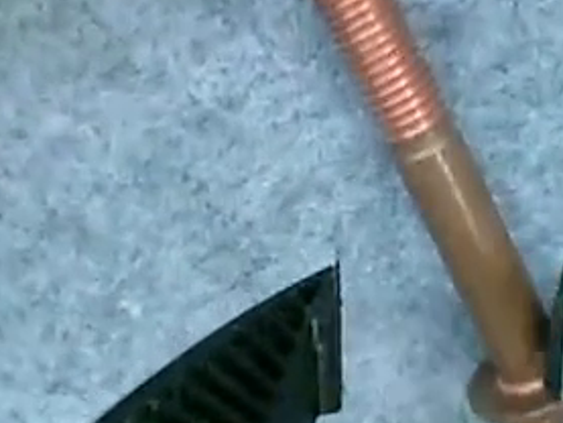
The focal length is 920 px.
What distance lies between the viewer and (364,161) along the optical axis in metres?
0.123

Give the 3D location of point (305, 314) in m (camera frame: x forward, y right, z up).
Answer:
(0.118, 0.003, -0.013)

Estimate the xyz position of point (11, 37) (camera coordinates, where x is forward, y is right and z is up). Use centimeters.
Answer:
(12.3, -3.5, 2.3)

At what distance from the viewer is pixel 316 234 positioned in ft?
0.422

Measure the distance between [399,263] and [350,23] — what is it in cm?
3.7

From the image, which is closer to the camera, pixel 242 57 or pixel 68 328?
pixel 242 57

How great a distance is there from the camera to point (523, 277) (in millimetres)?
120

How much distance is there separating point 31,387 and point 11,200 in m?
0.031

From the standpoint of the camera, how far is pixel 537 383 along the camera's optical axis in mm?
120

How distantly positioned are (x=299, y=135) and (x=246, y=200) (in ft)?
0.040

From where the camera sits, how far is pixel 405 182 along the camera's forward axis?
0.386 ft

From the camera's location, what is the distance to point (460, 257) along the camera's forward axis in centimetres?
11.8

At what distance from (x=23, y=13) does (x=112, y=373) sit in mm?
54

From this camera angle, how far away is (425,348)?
13.4 cm

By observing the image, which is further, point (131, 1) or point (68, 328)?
point (68, 328)

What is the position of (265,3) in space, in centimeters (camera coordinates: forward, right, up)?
(11.6, -0.2, 2.6)

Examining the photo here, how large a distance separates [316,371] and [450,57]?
44 millimetres

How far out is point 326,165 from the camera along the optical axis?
0.407 ft

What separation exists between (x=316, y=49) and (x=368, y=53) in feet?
0.033

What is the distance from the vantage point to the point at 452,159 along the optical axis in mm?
114
